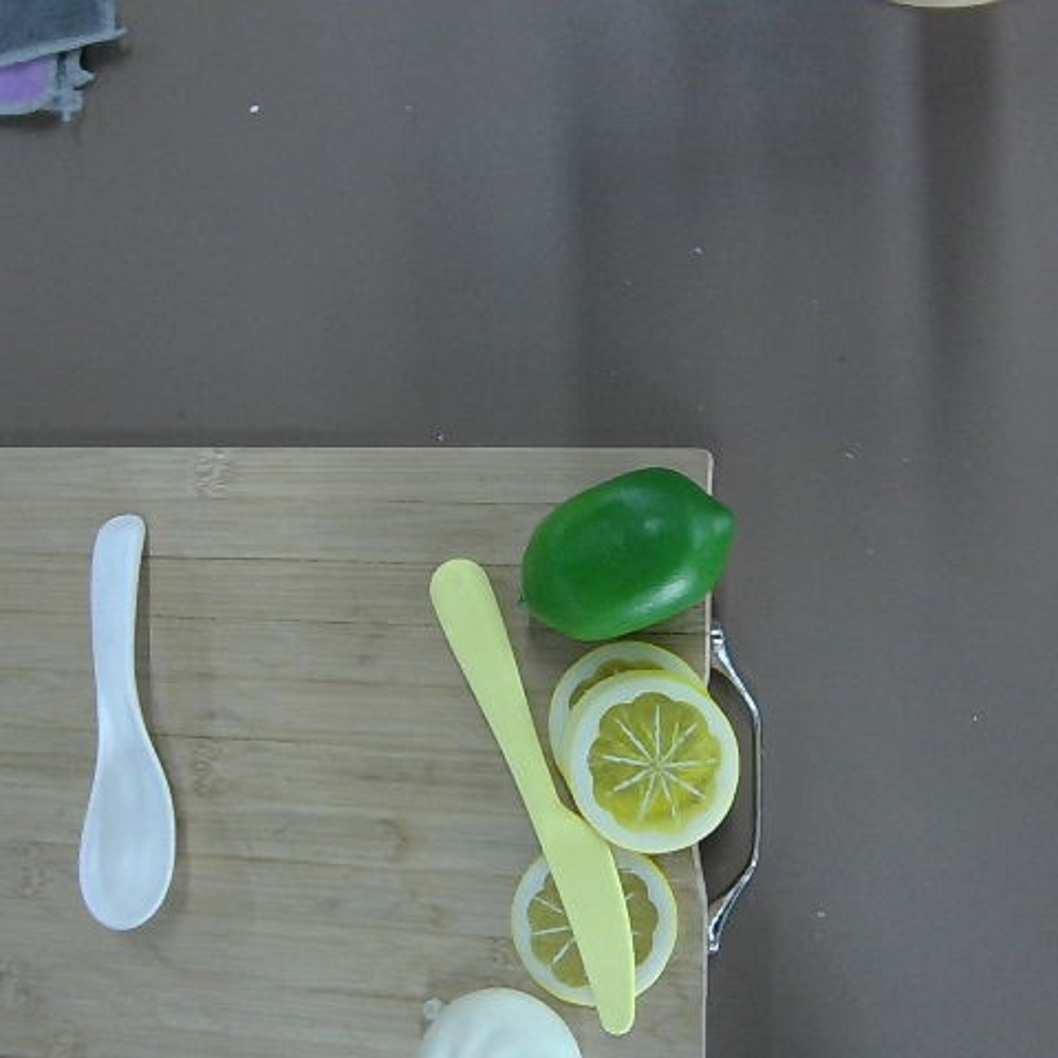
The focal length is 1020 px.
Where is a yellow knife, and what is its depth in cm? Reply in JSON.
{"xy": [463, 600], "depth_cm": 36.0}
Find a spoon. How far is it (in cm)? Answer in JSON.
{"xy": [131, 827], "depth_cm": 37.4}
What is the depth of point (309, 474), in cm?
37.6
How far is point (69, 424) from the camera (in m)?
0.41
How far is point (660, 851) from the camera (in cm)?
34.0
